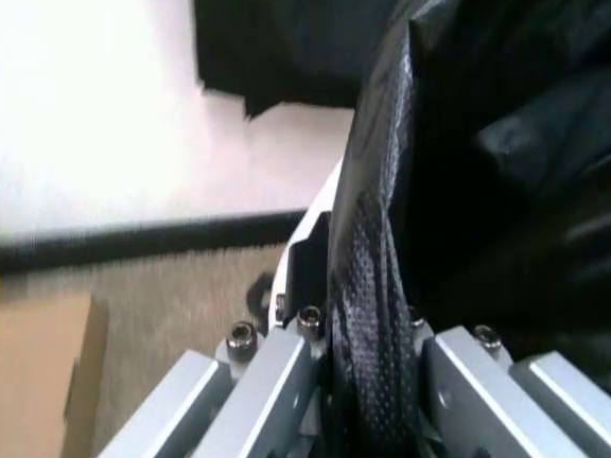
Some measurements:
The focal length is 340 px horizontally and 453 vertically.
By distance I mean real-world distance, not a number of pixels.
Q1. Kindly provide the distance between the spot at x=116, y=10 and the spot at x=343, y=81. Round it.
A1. Looks like 23 cm.

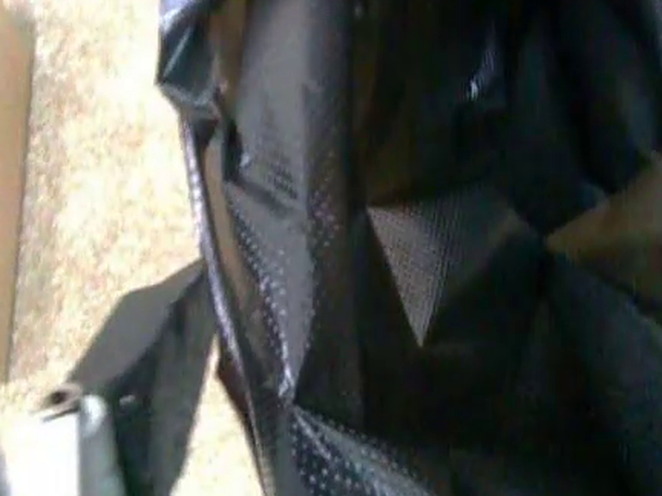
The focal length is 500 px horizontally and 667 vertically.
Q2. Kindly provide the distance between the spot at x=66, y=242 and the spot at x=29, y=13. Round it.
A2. Looks like 14 cm.

